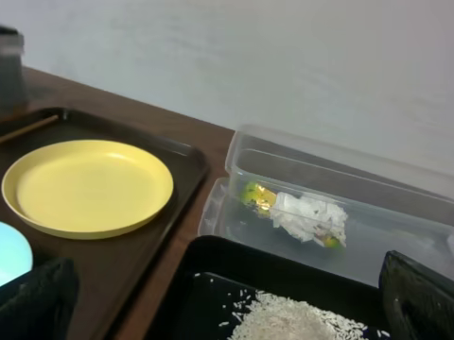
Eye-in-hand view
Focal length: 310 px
end effector tip to the pale yellow plate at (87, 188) distance:
32.2 centimetres
